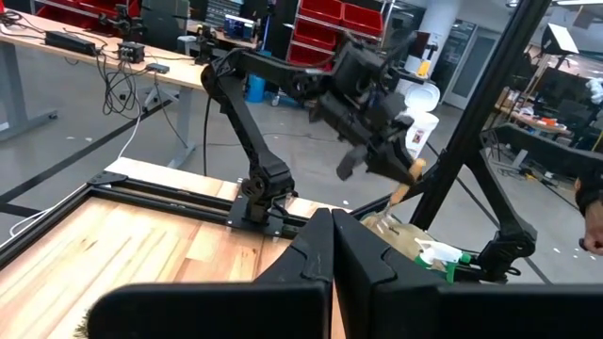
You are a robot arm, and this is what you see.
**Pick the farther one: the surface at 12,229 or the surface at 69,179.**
surface at 69,179

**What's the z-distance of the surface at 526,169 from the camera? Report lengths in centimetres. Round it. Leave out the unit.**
482

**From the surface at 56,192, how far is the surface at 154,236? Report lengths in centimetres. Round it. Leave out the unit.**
174

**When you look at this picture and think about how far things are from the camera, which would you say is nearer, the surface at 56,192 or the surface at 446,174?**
surface at 446,174

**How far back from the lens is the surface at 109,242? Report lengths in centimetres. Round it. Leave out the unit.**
57

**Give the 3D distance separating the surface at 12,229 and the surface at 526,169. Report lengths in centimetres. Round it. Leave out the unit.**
602

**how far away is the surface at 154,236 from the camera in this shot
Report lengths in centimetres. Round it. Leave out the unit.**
61

